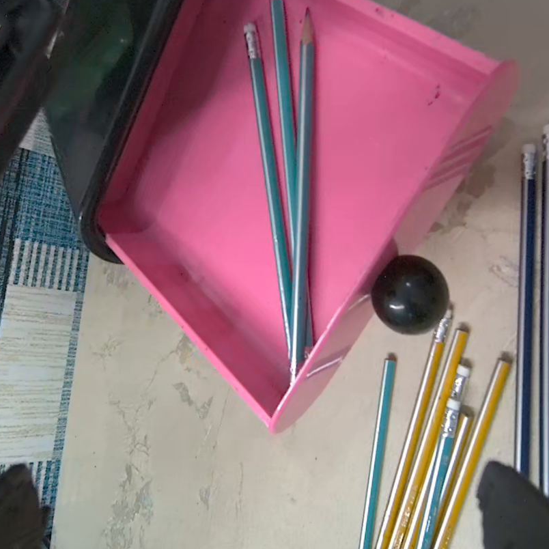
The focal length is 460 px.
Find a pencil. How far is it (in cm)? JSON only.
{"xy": [249, 28], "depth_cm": 25.7}
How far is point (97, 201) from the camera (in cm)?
26.9
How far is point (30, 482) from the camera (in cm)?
9.4
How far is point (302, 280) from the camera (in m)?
0.23
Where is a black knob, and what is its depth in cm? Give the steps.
Position in the image: (409, 296)
Edge pixels: (387, 325), (434, 265)
Size in pixels = sqrt((434 - 387)^2 + (325 - 265)^2) = 76 px
Physical size ≈ 2.9 cm
Depth = focal length * physical size / size in pixels = 460 * 2.9 / 76 = 17.6 cm
